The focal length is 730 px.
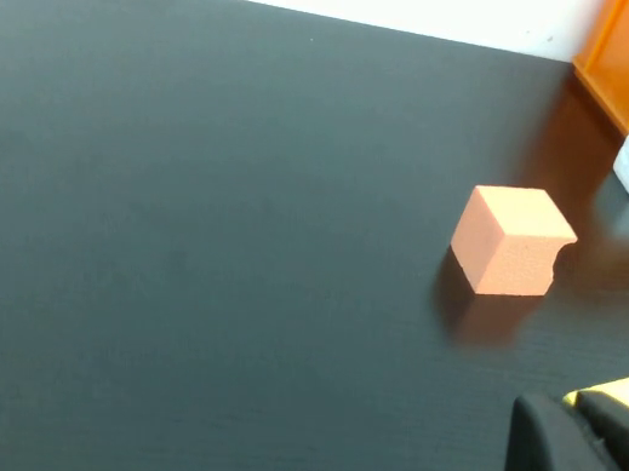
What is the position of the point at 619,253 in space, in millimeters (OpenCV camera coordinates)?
(164, 10, 404)

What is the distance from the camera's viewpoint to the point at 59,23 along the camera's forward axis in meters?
0.468

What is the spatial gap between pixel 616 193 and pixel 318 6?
0.267m

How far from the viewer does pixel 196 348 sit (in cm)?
28.2

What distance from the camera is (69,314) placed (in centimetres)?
28.1

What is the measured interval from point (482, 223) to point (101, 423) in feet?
0.634

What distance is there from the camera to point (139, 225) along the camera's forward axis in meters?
0.332

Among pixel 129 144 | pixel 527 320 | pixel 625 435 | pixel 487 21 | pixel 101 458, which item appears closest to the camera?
pixel 625 435

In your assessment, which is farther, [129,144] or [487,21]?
[487,21]

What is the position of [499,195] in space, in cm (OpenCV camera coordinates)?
(8.7, -1.9, 35.0)

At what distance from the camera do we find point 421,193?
0.408 m

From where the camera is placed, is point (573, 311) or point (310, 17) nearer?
point (573, 311)

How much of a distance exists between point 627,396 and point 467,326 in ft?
0.264

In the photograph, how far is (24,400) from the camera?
24.7 centimetres

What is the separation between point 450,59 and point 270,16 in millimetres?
138

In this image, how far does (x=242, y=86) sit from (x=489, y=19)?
0.241 meters

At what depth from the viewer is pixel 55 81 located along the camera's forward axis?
41.2 centimetres

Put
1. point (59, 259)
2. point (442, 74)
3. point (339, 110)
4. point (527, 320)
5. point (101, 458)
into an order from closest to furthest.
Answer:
point (101, 458) → point (59, 259) → point (527, 320) → point (339, 110) → point (442, 74)

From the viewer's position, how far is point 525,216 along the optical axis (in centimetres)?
34.1

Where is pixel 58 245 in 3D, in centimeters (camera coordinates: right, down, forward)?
(-10.9, 0.4, 31.0)

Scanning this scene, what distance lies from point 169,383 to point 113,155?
0.149 m

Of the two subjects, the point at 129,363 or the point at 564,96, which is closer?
the point at 129,363

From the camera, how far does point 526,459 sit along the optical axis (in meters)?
0.104
